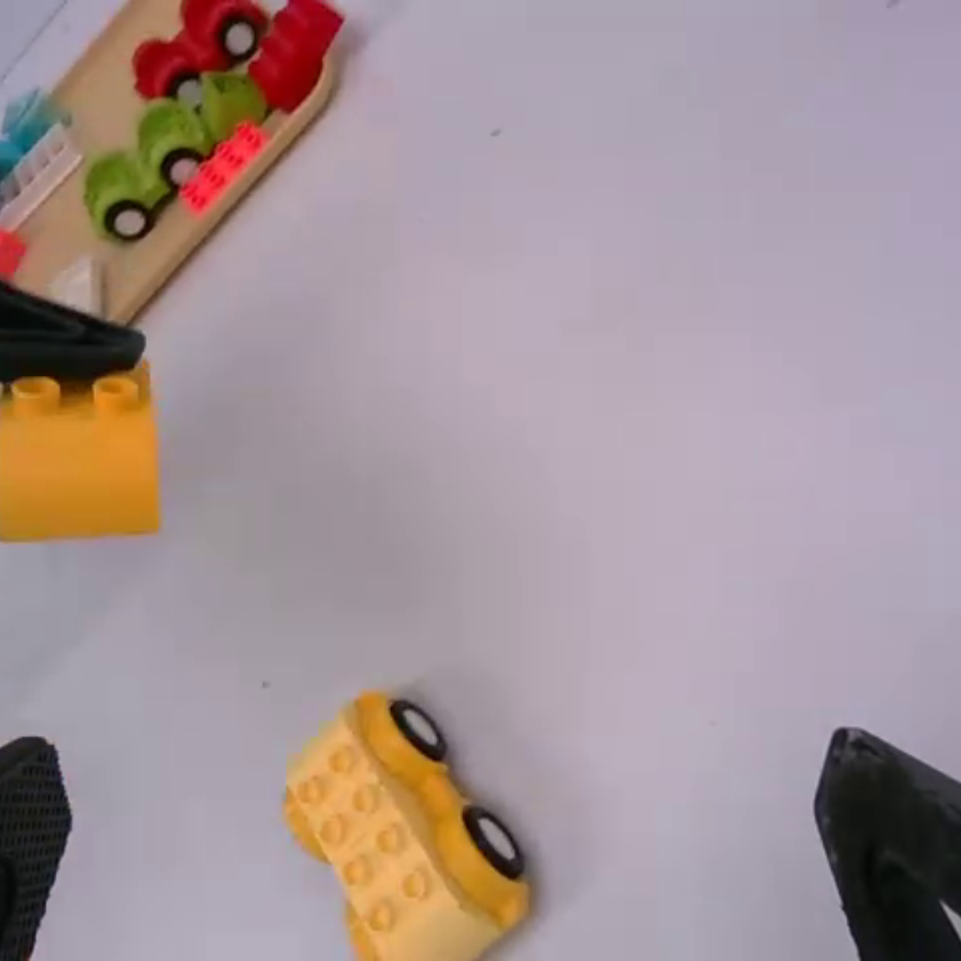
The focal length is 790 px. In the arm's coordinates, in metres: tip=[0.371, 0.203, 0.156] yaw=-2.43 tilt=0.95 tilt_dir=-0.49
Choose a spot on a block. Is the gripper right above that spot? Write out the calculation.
Block: pixel (73, 445)
Spot straight below the gripper: (708, 809)
Offset right in the picture ≈ -0.088 m
Offset up in the picture ≈ 0.068 m
Picture right, in the arm's axes = (cos(yaw), sin(yaw)) = (cos(-2.43), sin(-2.43)) = (-0.757, -0.653)
Picture up, in the arm's axes = (-sin(yaw), cos(yaw)) = (0.653, -0.757)
Move = offset right · picture right + offset up · picture up = -0.088 · (-0.757, -0.653) + 0.068 · (0.653, -0.757) = (0.111, 0.006) m
Target = tip + move = (0.371, 0.203) + (0.111, 0.006) = (0.482, 0.209) m
Length of the move = √(0.111² + 0.006²) = 0.111 m
Lined up (within 0.02 m)? 0.111 ≥ 0.02, so no
